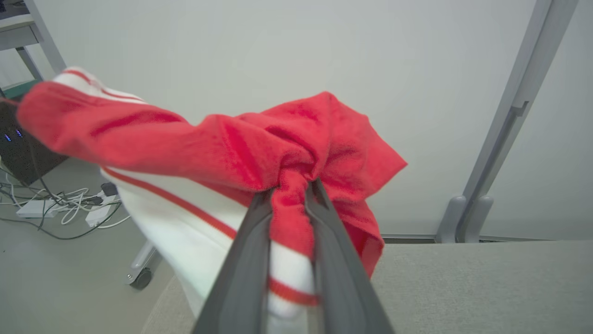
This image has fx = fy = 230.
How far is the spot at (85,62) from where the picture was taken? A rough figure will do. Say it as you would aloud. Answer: Four hundred eighty-nine millimetres.
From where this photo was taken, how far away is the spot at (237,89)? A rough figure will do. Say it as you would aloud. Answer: Four hundred ninety-five millimetres.
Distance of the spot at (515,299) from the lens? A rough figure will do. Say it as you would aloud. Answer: Two hundred seventy-nine millimetres.
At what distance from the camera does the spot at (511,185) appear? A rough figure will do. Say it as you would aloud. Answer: Five hundred fifty-seven millimetres.
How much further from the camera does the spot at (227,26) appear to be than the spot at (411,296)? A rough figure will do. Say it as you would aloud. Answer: One hundred thirty-one millimetres.
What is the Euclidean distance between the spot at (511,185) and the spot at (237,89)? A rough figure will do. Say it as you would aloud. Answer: Seven hundred fourteen millimetres.
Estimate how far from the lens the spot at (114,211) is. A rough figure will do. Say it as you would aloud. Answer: One thousand four millimetres.
